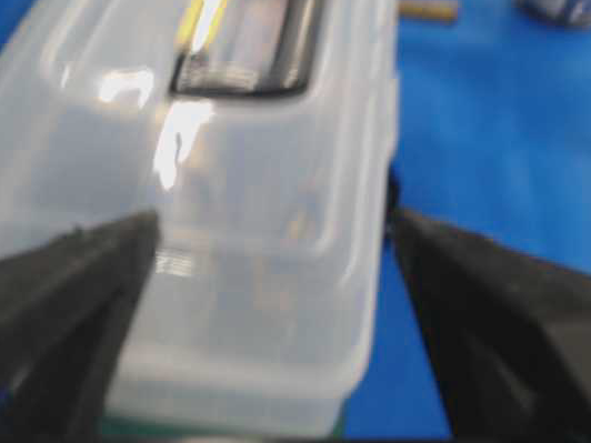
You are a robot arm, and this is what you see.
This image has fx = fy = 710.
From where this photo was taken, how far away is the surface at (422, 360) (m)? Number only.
0.383

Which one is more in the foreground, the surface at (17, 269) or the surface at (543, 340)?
surface at (543, 340)

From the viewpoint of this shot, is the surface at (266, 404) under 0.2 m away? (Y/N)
N

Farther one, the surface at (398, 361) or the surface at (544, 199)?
surface at (544, 199)

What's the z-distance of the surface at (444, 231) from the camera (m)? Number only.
0.143

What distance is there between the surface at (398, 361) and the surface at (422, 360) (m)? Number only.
0.013

